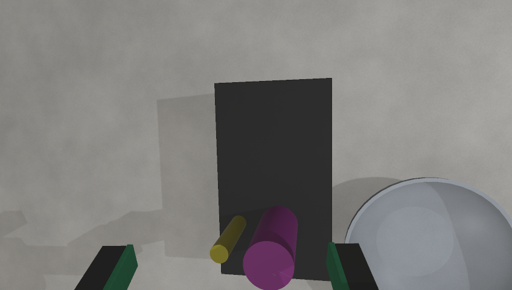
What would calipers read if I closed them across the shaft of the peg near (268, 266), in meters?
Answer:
0.022 metres
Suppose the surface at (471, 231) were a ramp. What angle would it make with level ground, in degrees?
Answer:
35 degrees
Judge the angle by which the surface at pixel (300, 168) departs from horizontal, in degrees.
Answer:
0 degrees
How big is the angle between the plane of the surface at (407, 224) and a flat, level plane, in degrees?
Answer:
0 degrees
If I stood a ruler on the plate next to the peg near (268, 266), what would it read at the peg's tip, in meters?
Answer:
0.050 metres
